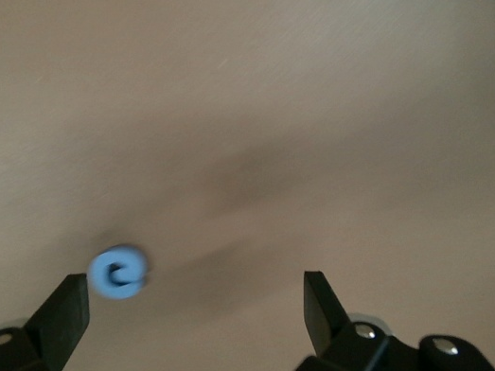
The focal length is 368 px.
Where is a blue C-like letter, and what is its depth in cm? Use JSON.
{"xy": [119, 272], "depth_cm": 22.3}
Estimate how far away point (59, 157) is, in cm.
22.1
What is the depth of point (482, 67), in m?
0.203
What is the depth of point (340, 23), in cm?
20.4
